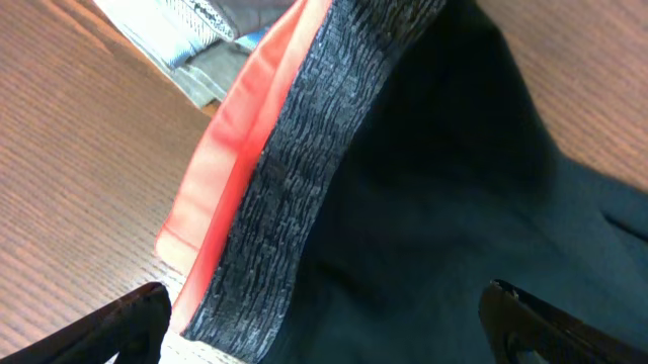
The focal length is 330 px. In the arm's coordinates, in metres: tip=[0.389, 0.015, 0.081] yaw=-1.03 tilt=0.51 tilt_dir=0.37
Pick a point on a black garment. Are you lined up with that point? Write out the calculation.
Black garment: pixel (462, 206)
Spot straight below the gripper: (309, 249)
Offset right in the image ≈ 0.089 m
Offset up in the image ≈ 0.025 m
Image right, in the arm's axes = (cos(yaw), sin(yaw)) = (cos(-1.03), sin(-1.03)) = (0.515, -0.857)
Image up, in the arm's axes = (-sin(yaw), cos(yaw)) = (0.857, 0.515)
Move = offset right · image right + offset up · image up = 0.089 · (0.515, -0.857) + 0.025 · (0.857, 0.515) = (0.067, -0.063) m
Goal = tip + move = (0.389, 0.015) + (0.067, -0.063) = (0.456, -0.048) m
Length of the move = √(0.067² + (-0.063)²) = 0.092 m
Lined up (within 0.02 m)? 0.092 ≥ 0.02, so no
